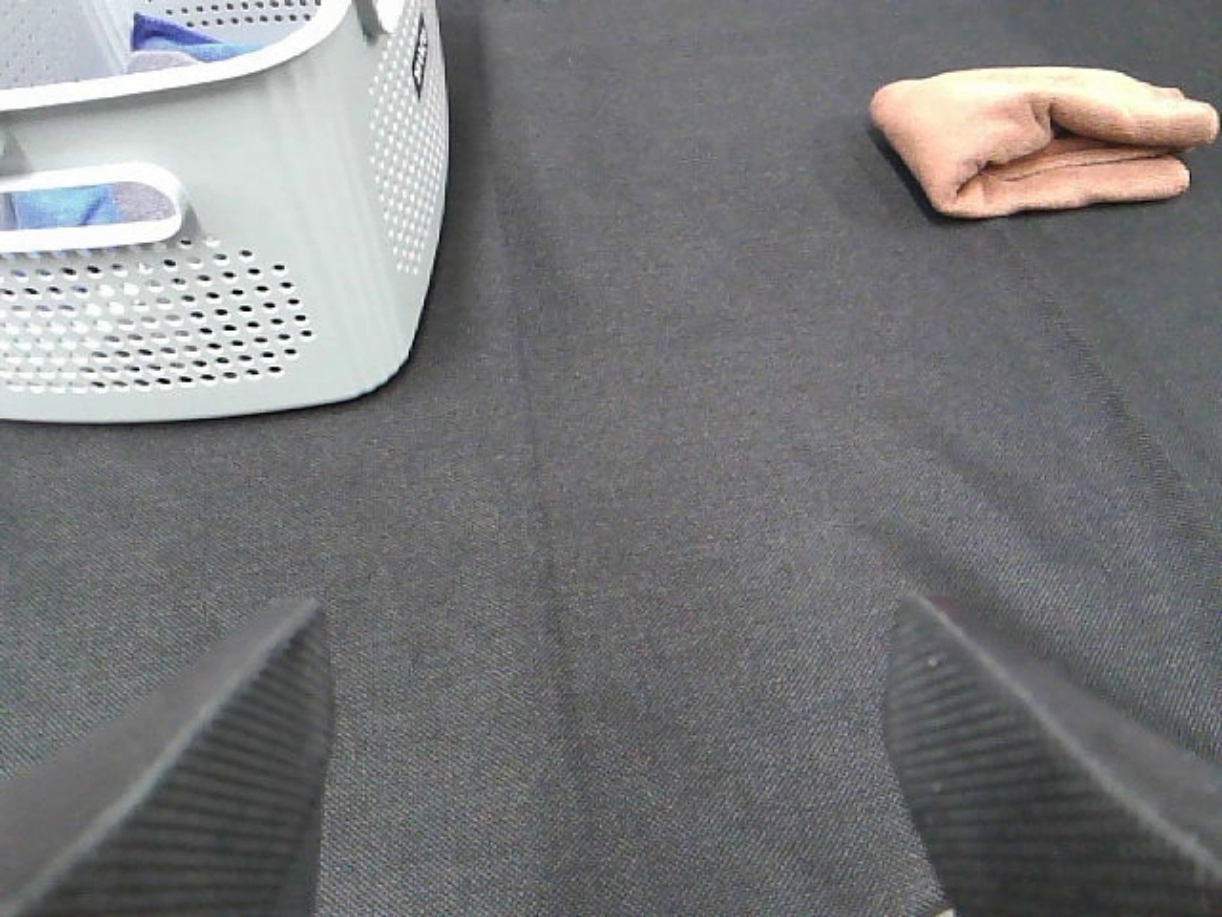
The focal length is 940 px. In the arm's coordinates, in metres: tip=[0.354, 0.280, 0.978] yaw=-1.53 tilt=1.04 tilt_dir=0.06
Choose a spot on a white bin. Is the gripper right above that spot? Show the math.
White bin: pixel (270, 291)
Spot straight below the gripper: below the picture
Error right in the picture ~ -0.144 m
Error up in the picture ~ 0.242 m
Picture right, in the arm's axes = (cos(yaw), sin(yaw)) = (cos(-1.53), sin(-1.53)) = (0.041, -0.999)
Picture up, in the arm's axes = (-sin(yaw), cos(yaw)) = (0.999, 0.041)
Move = error right * picture right + error up * picture up = -0.144 * (0.041, -0.999) + 0.242 * (0.999, 0.041) = (0.236, 0.154) m
Target = tip + move = (0.354, 0.280) + (0.236, 0.154) = (0.590, 0.434) m
Distance to move = sqrt(0.236**2 + 0.154**2) = 0.282 m
Lined up (within 0.02 m)? 0.282 >= 0.02, so no
